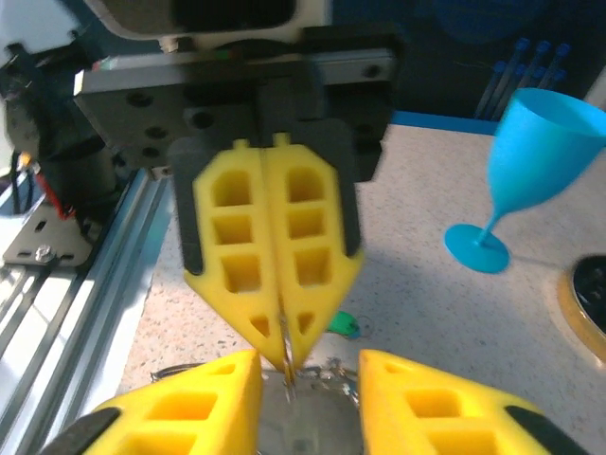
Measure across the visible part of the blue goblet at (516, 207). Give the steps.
Real size ≈ 18.2 cm
Edge pixels: (485, 272), (570, 96)
Size in pixels = √((570 − 485)² + (272 − 96)²) = 195 px
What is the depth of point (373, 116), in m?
0.136
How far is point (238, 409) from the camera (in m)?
0.068
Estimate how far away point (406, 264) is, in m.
0.383
